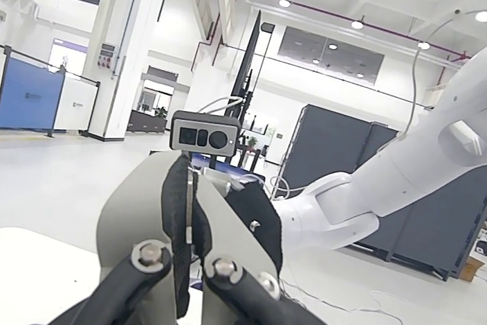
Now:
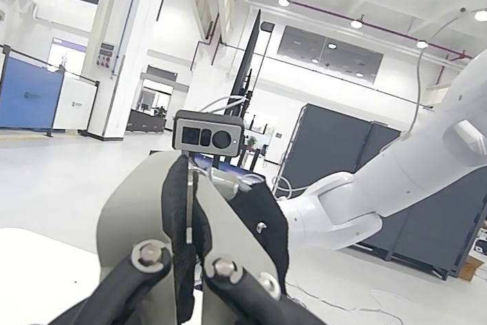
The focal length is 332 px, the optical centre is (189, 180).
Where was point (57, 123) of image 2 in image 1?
[57, 124]
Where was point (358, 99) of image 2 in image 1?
[359, 100]
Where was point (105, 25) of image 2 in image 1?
[106, 26]
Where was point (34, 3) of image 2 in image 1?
[35, 4]
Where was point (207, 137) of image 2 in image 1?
[204, 137]
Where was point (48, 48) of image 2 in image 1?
[49, 48]
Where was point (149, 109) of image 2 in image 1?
[150, 110]
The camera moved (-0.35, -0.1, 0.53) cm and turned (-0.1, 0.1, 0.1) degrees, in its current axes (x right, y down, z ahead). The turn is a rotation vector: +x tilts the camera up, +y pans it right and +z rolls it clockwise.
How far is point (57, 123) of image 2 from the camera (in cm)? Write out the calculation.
In image 1: (57, 124)
Lens distortion: small
Without the rotation = (57, 124) rotated by (0.1, -0.1, -0.1) degrees = (56, 124)
Parallax in x = 56 − 57 = -1 px, too small to triangulate
Depth by eye ≈ 518.6 cm
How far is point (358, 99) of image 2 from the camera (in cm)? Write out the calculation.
In image 1: (359, 100)
Lens distortion: small
Without the rotation = (359, 100) rotated by (0.1, -0.1, -0.1) degrees = (358, 99)
Parallax in x = 358 − 358 = 0 px, too small to triangulate
Depth by eye ≈ 686.3 cm
